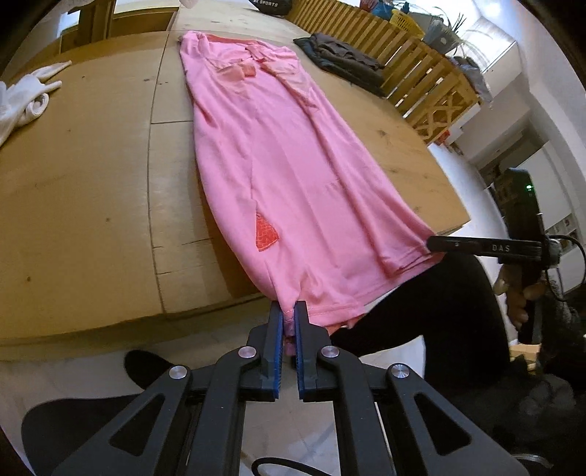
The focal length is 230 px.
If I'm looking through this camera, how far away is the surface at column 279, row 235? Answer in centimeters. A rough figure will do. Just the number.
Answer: 20
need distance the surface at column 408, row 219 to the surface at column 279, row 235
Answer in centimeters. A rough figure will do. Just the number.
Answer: 17
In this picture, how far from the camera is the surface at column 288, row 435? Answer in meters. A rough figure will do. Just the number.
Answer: 0.62
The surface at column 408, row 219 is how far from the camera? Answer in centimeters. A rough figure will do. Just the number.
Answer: 26
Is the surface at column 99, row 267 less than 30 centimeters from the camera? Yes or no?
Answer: yes
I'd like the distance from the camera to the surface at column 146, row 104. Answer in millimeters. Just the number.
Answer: 216
